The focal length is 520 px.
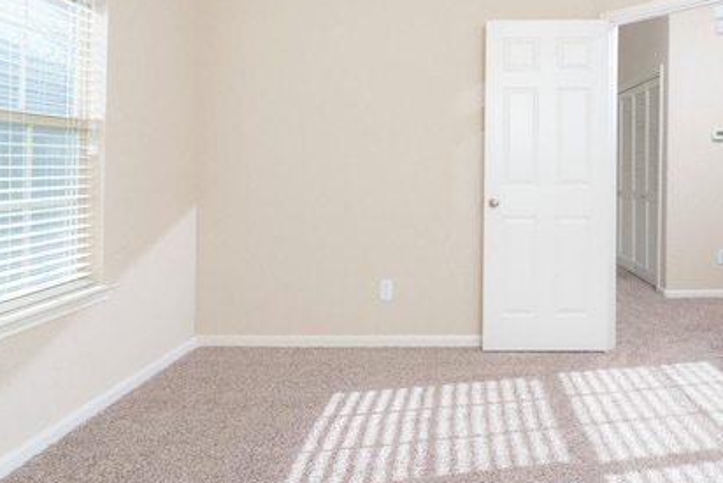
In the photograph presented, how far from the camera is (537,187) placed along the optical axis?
3012 millimetres

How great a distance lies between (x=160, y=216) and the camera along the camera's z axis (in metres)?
2.97

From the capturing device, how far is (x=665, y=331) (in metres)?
3.47

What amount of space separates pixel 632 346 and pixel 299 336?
81.4 inches

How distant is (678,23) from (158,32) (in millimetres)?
4197

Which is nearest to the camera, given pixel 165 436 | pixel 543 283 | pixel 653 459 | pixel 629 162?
pixel 653 459

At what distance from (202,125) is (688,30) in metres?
4.14

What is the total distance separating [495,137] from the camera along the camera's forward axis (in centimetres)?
300

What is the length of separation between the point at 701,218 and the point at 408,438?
12.4 feet

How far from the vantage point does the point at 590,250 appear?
2996 millimetres

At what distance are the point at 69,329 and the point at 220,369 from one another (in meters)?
0.89

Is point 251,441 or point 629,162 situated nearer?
point 251,441

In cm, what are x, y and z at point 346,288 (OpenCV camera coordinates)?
(-8, 28, 332)

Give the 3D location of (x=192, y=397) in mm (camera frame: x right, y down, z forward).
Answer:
(-787, 726, 2673)

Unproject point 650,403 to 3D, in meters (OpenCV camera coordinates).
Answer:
(1.34, 0.74, 2.38)

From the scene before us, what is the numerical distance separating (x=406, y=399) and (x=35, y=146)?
74.7 inches

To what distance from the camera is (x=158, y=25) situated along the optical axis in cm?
284

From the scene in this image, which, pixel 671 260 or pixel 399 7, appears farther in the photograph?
pixel 671 260

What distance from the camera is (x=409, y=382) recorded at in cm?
274

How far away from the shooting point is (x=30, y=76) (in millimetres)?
2111

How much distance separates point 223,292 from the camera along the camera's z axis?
3.43m

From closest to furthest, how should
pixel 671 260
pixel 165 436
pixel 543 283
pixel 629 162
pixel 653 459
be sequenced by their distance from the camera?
pixel 653 459, pixel 165 436, pixel 543 283, pixel 671 260, pixel 629 162

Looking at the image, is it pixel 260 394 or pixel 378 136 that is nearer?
pixel 260 394
